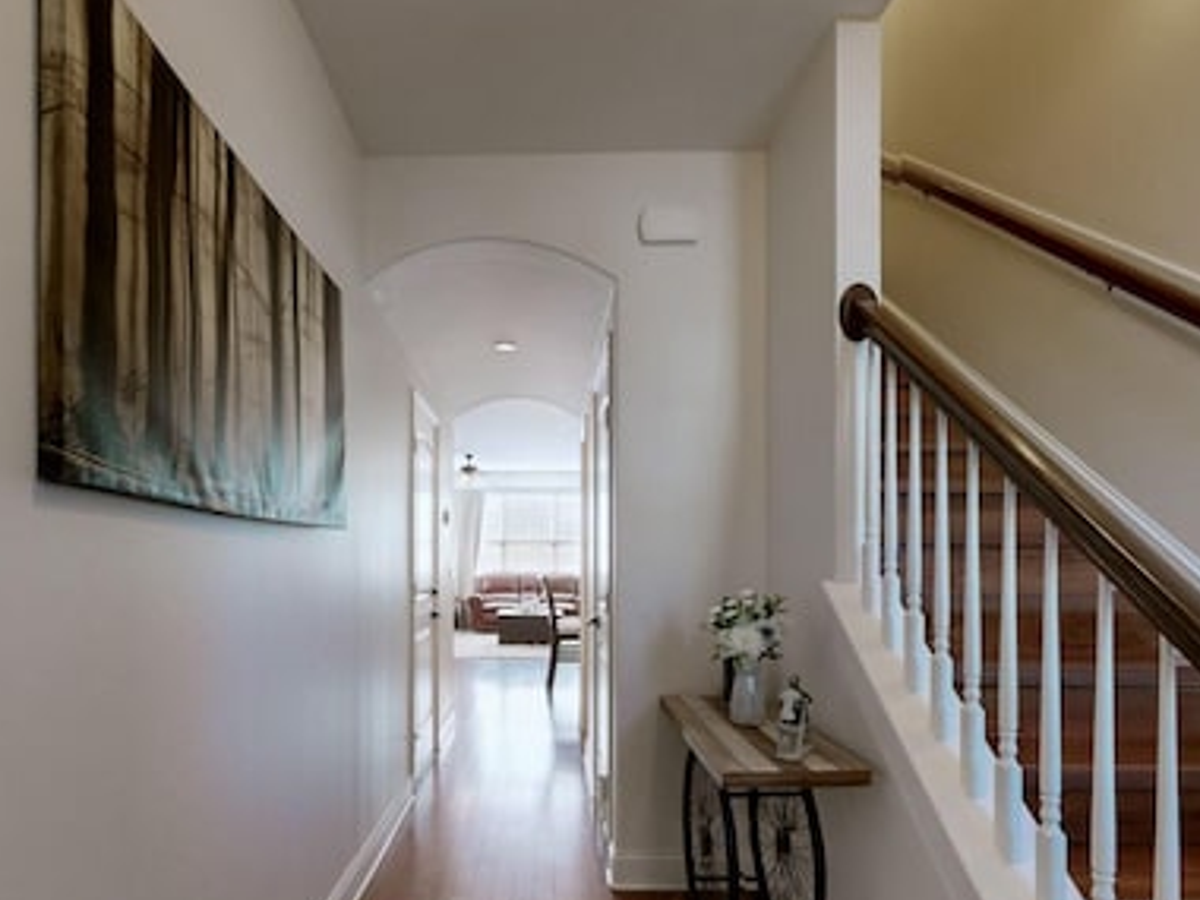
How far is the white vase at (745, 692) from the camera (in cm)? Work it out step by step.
Endpoints: (748, 658), (744, 726)
Real size ≈ 21.3 cm
Apparent size = √((748 - 744)² + (726 - 658)²) = 68 px
Focal length ≈ 820 px
Distance from the camera = focal length · real size / apparent size = 820 · 21.3 / 68 = 256.9 cm
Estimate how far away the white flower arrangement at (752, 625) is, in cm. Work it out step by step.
Endpoints: (707, 624), (784, 624)
Real size ≈ 23.9 cm
Apparent size = 784 - 707 = 77 px
Distance from the camera = focal length · real size / apparent size = 820 · 23.9 / 77 = 254.5 cm
